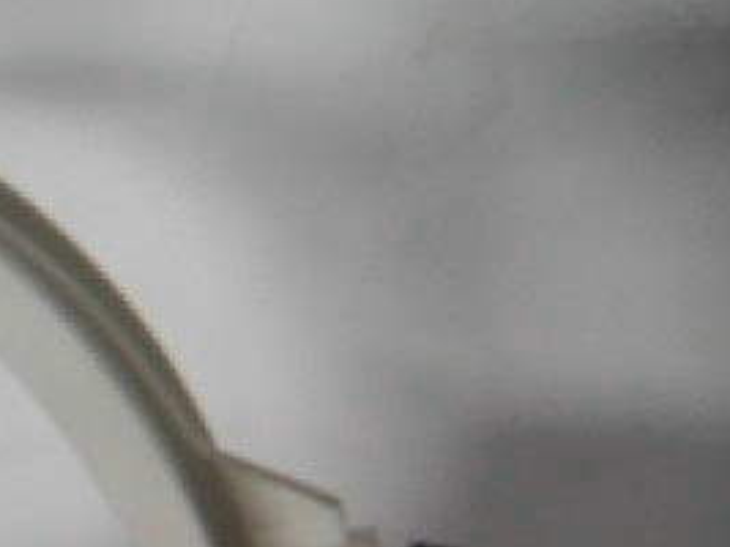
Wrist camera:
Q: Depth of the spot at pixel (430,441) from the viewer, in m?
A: 0.171 meters
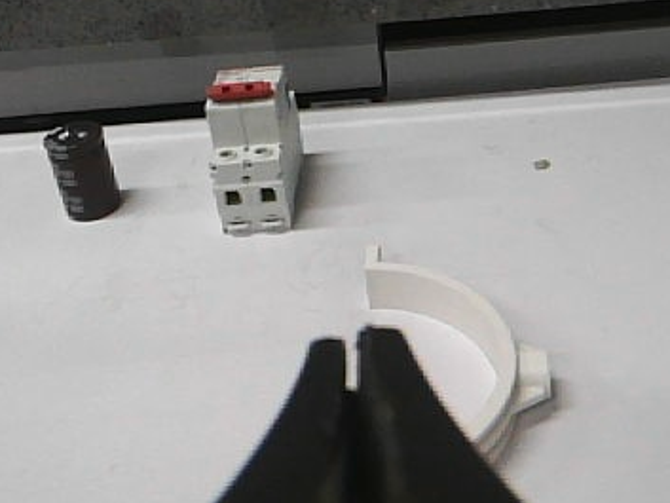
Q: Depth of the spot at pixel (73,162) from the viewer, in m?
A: 0.482 meters
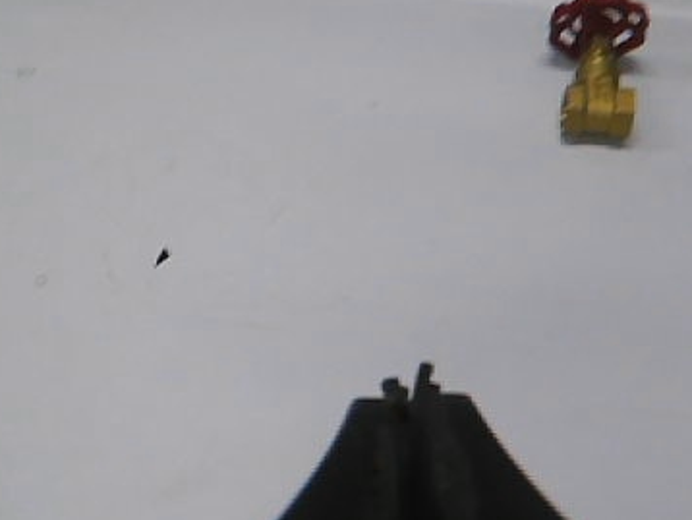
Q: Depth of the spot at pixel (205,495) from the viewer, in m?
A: 0.360 meters
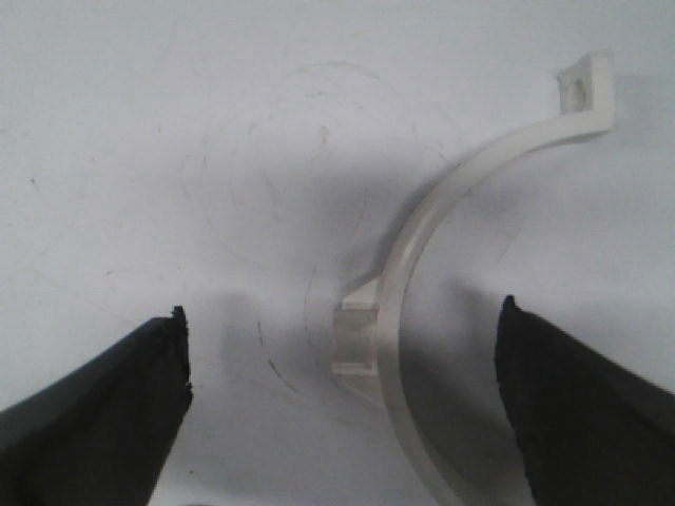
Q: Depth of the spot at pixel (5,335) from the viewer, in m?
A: 0.161 meters
